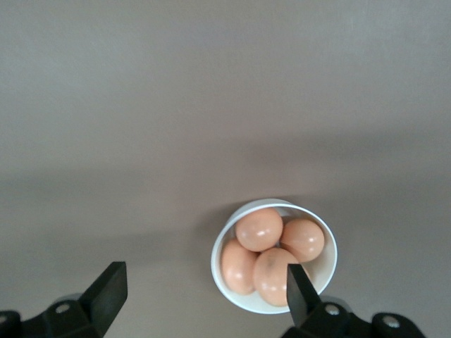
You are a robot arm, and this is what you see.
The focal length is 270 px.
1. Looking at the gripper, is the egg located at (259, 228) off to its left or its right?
The answer is right.
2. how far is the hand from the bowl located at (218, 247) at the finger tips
approx 4.0 in
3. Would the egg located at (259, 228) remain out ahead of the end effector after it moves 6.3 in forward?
no
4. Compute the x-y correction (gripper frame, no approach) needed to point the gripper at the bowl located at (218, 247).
The gripper should go 0.1 in to the right and 1.1 in down.
